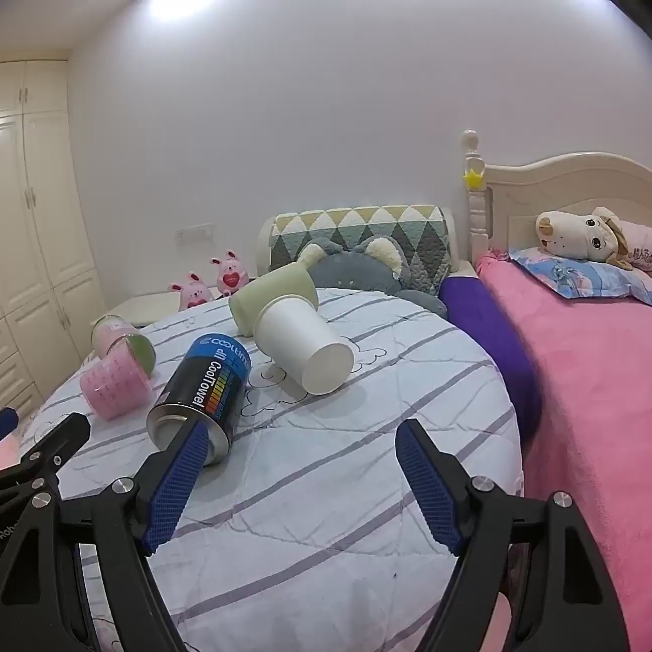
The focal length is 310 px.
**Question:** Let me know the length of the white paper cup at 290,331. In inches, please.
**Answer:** 4 in.

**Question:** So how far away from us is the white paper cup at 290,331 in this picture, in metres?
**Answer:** 0.28 m.

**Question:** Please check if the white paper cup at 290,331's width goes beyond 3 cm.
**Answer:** Yep.

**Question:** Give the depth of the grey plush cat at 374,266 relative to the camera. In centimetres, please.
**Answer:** 93 cm.

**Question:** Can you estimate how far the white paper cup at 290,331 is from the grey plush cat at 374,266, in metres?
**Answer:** 0.74 m.

